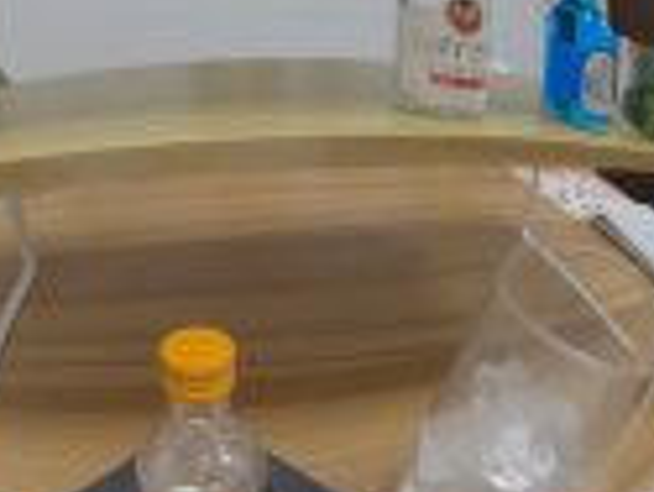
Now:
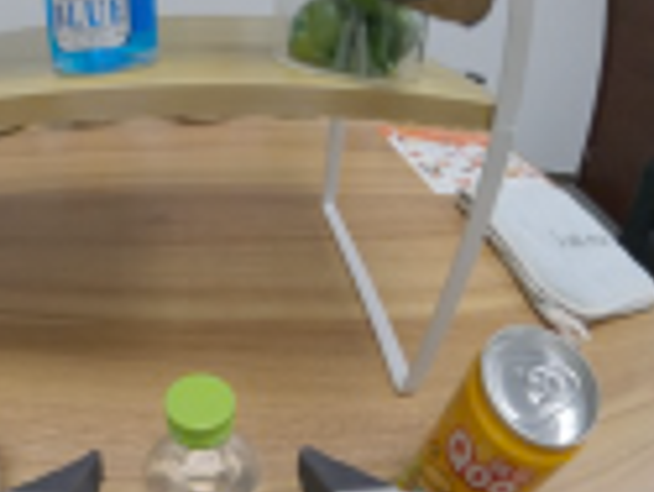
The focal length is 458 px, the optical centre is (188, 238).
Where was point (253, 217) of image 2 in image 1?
[482, 247]
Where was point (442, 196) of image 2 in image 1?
[580, 218]
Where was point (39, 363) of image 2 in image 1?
[429, 398]
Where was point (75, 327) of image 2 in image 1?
[431, 359]
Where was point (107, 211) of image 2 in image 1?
[362, 250]
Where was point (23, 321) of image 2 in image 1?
[381, 364]
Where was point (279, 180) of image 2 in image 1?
[474, 214]
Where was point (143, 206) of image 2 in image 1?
[390, 243]
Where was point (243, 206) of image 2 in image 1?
[468, 239]
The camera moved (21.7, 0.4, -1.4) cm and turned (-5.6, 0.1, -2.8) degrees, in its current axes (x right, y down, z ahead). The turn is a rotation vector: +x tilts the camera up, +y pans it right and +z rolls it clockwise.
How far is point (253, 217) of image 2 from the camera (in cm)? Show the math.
Match in image 1: (482, 247)
Lens distortion: too large to triangulate
Depth ~ 37.3 cm
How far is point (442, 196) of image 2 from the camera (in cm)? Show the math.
Match in image 1: (580, 218)
Lens distortion: too large to triangulate
Depth ~ 40.0 cm
